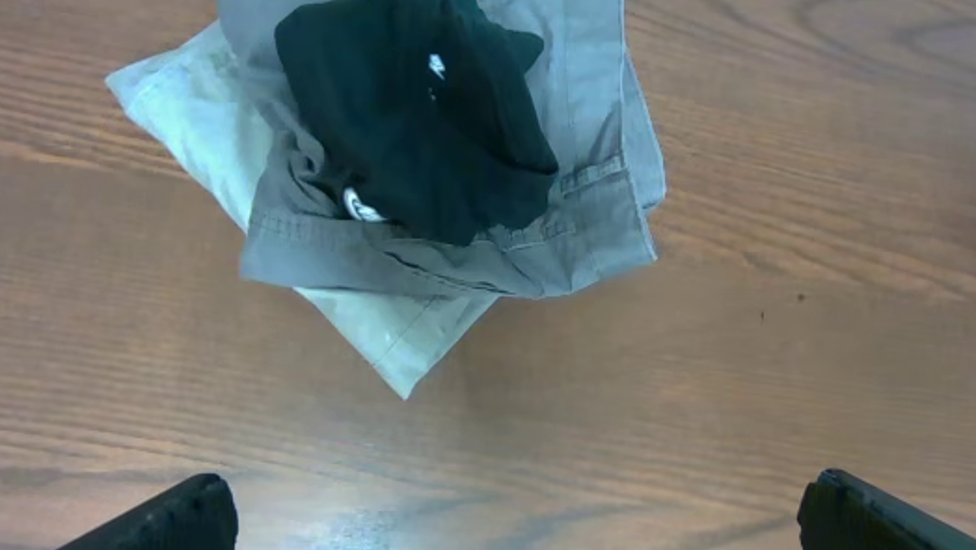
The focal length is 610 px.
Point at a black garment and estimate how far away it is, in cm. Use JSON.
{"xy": [416, 112], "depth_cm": 34.6}
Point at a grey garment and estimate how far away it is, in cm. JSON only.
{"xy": [572, 233], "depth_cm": 37.5}
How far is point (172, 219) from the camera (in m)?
0.399
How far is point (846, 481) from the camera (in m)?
0.086
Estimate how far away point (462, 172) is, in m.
0.345
